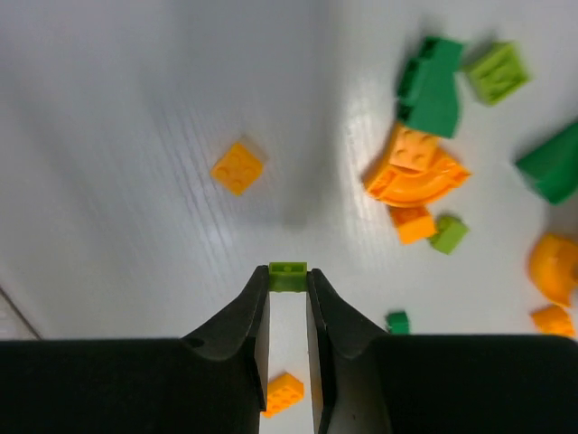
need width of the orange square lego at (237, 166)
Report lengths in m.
0.016 m.
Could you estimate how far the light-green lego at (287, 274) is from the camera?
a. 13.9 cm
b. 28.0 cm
a
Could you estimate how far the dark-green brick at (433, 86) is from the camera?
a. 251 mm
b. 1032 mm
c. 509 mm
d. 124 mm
d
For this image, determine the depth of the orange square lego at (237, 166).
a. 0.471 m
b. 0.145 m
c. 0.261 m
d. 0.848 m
b
